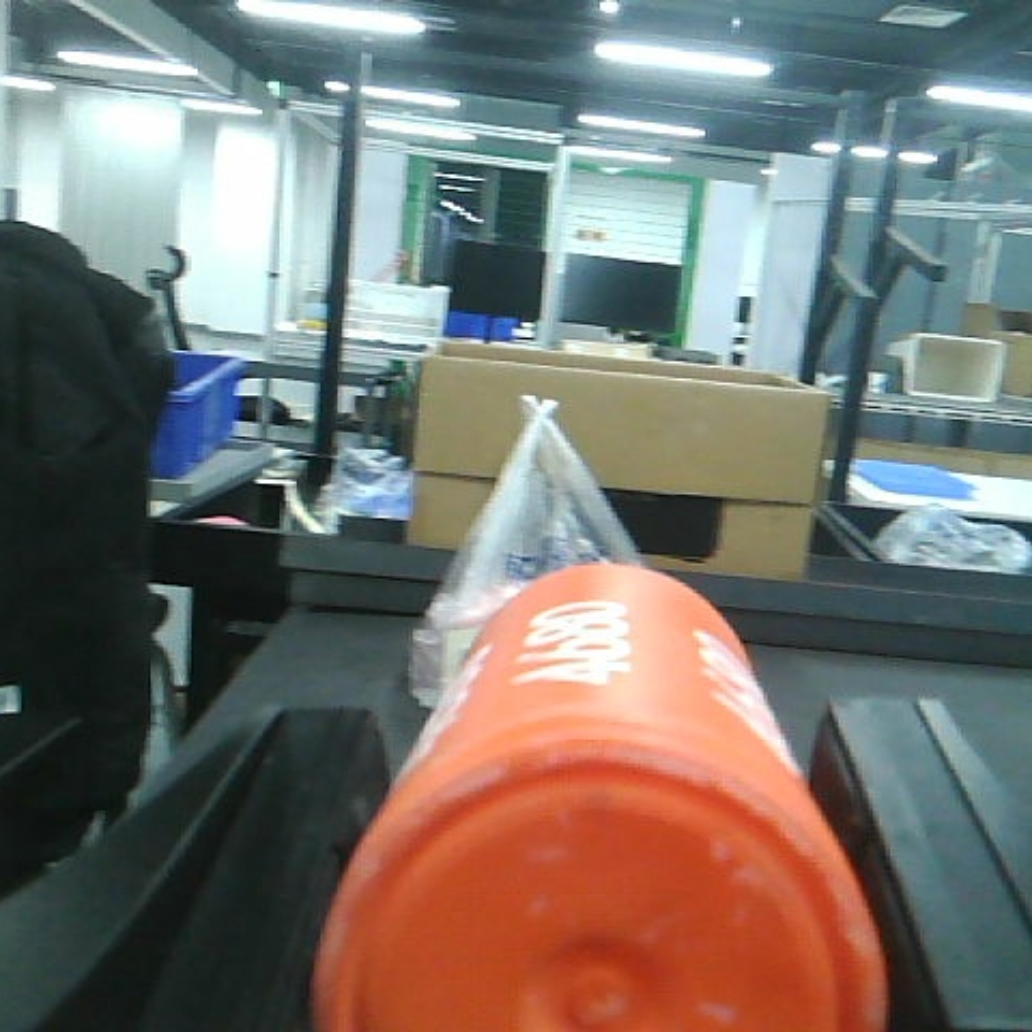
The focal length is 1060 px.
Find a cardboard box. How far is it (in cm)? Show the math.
Pixel: (732, 439)
Edge pixels: (416, 441), (819, 478)
Span in pixels = sqrt((819 - 416)**2 + (478 - 441)**2) = 405 px
Real span ~ 42.1 cm
Distance from the camera = focal length * real span / span in pixels = 1060 * 42.1 / 405 = 110.2 cm
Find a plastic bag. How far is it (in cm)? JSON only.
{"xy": [929, 536], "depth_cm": 181.3}
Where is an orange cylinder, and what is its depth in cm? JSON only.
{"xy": [598, 850], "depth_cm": 8.1}
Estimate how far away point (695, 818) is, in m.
0.080
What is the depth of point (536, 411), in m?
0.965
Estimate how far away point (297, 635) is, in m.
1.049
